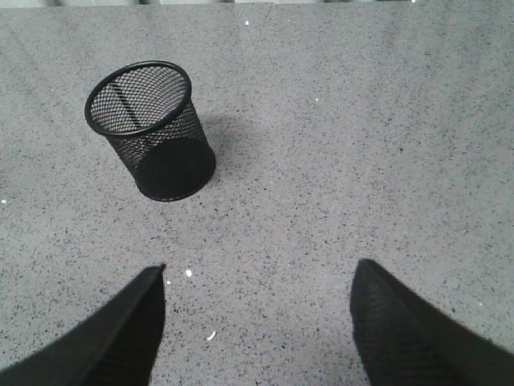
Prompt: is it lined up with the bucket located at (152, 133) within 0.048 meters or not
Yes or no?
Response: No.

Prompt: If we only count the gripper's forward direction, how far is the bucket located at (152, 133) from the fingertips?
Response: Around 0.200 meters.

